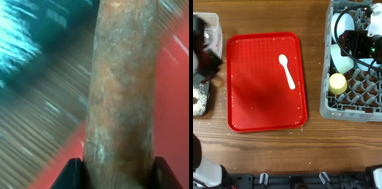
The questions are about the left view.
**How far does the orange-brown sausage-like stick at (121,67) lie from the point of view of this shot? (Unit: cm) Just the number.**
8.5

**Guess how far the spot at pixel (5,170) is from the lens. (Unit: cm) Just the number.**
27.1

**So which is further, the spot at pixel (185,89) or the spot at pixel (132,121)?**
spot at pixel (185,89)

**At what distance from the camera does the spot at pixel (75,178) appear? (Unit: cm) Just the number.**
7.9

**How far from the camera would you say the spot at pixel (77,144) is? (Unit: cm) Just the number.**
25.9

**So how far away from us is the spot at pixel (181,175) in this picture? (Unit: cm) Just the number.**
26.5

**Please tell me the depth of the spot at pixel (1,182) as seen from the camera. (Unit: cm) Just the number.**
27.6

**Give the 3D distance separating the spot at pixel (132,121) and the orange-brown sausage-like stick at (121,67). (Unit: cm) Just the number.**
1.7

